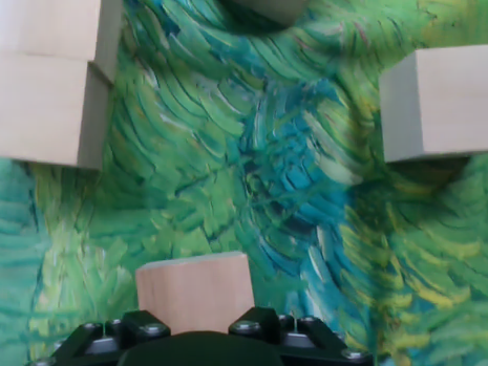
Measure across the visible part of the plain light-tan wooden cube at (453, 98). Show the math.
Physical size ≈ 6.1 cm
Opposite edges: (449, 47), (458, 156)
Size in the image = √((458 - 449)² + (156 - 47)²) = 109 px
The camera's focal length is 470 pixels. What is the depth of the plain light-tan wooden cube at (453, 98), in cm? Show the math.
Distance = focal length × physical size / size in the image = 470 × 6.1 / 109 = 26.3 cm
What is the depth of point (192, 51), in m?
0.306
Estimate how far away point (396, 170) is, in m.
0.319
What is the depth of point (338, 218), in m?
0.310
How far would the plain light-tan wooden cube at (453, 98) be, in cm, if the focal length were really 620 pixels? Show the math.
Distance = focal length × physical size / size in the image = 620 × 6.1 / 109 = 34.7 cm
